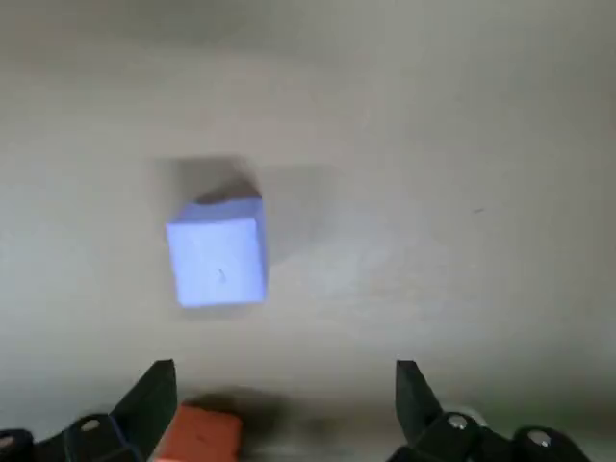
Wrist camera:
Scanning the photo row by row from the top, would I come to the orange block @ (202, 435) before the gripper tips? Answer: no
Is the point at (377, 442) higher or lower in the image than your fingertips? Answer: lower
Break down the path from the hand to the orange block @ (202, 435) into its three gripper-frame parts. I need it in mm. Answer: 86 mm to the left, 144 mm down, 155 mm forward
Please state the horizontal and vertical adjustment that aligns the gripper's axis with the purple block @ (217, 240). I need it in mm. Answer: 49 mm to the left, 41 mm up
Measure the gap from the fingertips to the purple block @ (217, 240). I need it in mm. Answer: 104 mm
